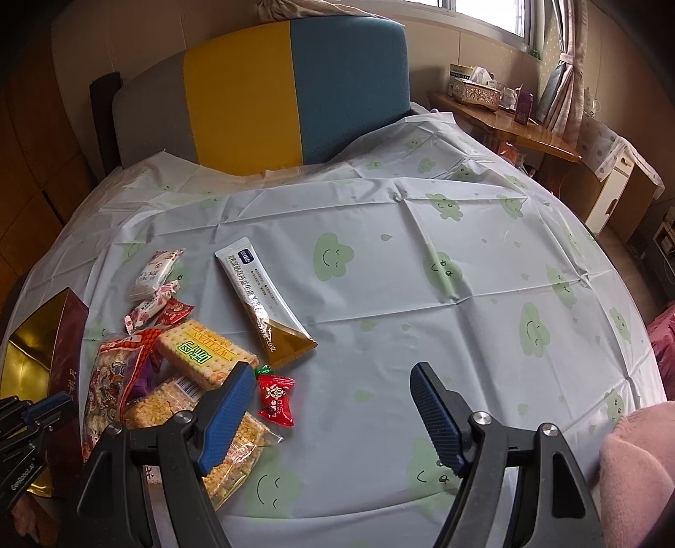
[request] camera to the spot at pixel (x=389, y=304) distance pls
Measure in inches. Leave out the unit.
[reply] 9.5
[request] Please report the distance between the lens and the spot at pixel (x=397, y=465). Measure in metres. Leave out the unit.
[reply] 0.157
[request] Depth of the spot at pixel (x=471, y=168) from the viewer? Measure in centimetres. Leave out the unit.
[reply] 42.7
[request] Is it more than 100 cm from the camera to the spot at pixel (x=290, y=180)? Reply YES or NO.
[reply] NO
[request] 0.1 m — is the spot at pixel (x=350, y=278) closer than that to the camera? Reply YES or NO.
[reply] NO
